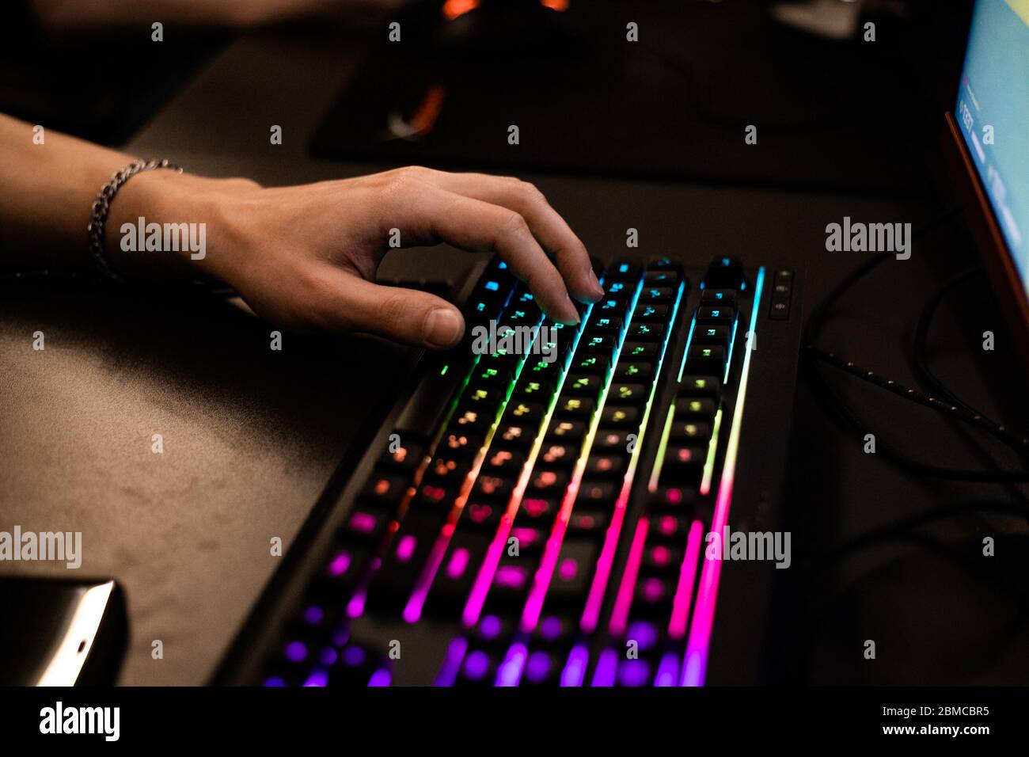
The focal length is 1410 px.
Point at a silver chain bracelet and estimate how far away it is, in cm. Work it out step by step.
Position in the image: (106, 207)
Endpoints: (93, 257), (139, 161)
Size in the image = sqrt((139 - 93)**2 + (257 - 161)**2) = 106 px
True size ~ 5.1 cm
Depth = focal length * true size / size in the image = 1410 * 5.1 / 106 = 67.8 cm
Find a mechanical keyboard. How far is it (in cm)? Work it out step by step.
Position in the image: (552, 496)
Endpoints: (215, 682), (795, 348)
Size in the image = sqrt((795 - 215)**2 + (682 - 348)**2) = 669 px
True size ~ 24.4 cm
Depth = focal length * true size / size in the image = 1410 * 24.4 / 669 = 51.4 cm
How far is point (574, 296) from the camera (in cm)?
61.8
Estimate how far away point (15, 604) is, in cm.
50.6
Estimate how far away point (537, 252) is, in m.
0.611
